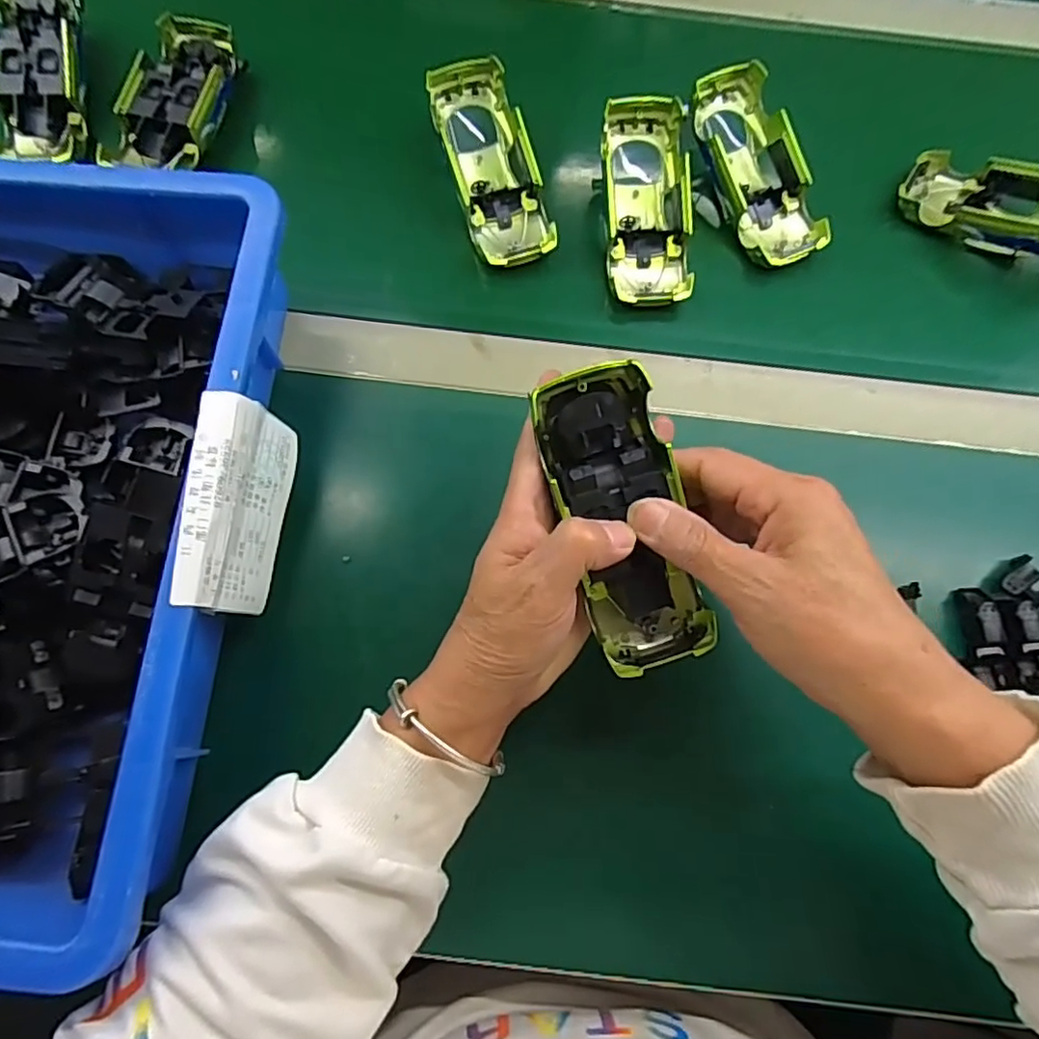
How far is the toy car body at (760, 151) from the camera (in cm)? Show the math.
Opposite edges: (710, 72), (784, 267)
Actual size ≈ 14.2 cm
Size in pixels = √((784 − 710)² + (267 − 72)²) = 209 px
Focal length ≈ 620 px
Depth = focal length × actual size ÷ size in pixels = 620 × 14.2 ÷ 209 = 42.1 cm
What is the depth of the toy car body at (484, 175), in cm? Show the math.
Opposite edges: (457, 61), (523, 265)
Actual size ≈ 14.4 cm
Size in pixels = √((523 − 457)² + (265 − 61)²) = 214 px
Depth = focal length × actual size ÷ size in pixels = 620 × 14.4 ÷ 214 = 41.7 cm
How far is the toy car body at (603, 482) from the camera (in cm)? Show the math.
Opposite edges: (577, 370), (670, 663)
Actual size ≈ 13.6 cm
Size in pixels = √((670 − 577)² + (663 − 370)²) = 307 px
Depth = focal length × actual size ÷ size in pixels = 620 × 13.6 ÷ 307 = 27.5 cm
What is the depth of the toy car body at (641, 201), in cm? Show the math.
Opposite edges: (639, 95), (654, 306)
Actual size ≈ 14.0 cm
Size in pixels = √((654 − 639)² + (306 − 95)²) = 212 px
Depth = focal length × actual size ÷ size in pixels = 620 × 14.0 ÷ 212 = 40.9 cm
